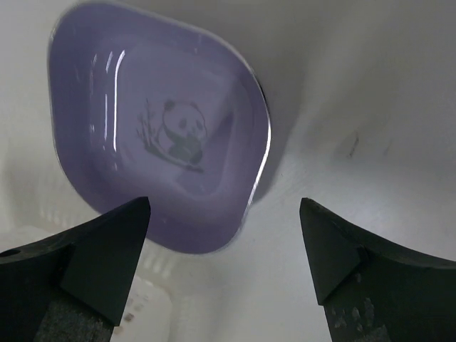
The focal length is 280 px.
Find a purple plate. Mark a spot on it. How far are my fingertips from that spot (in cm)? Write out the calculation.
Where the fingertips would meet: pixel (223, 205), depth ≈ 14.9 cm
Purple plate: pixel (160, 117), depth ≈ 19.4 cm
Forward = object depth − fingertip depth = 19.4 − 14.9 = 4.5 cm
Right of the fingertips ≈ -4.5 cm
Down from the fingertips ≈ -5.4 cm
Distance = √(forward² + right² + down²) = √(4.5² + (-4.5)² + (-5.4)²) = 8.3 cm
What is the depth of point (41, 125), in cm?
24.4
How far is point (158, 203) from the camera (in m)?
0.218
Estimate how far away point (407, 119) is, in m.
0.142
